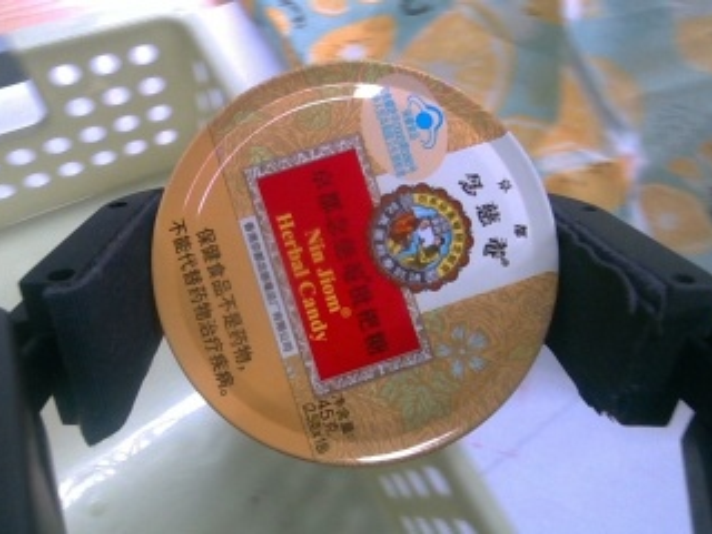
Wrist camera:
The range from the camera to the round orange-and-red herbal candy tin at (354,261) is 7.5cm.
The range from the camera to the spot at (406,230) is 7.7cm.
The range from the camera to the spot at (259,455) is 19.1cm.
